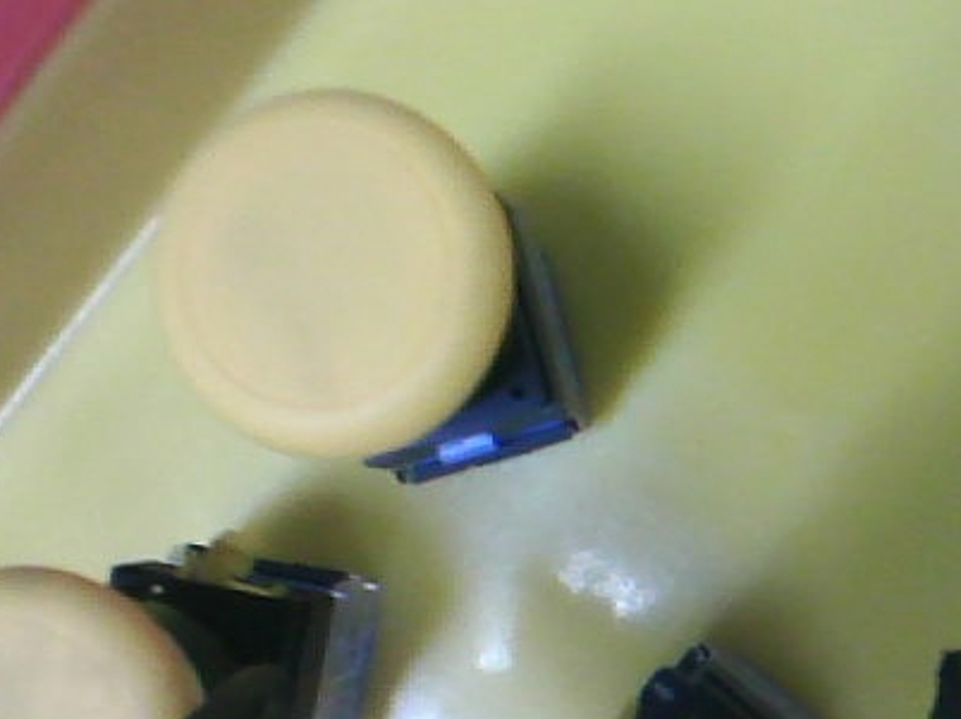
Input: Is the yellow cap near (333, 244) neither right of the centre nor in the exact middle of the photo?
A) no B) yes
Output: B
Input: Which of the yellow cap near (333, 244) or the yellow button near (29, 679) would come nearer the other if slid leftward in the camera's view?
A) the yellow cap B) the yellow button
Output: A
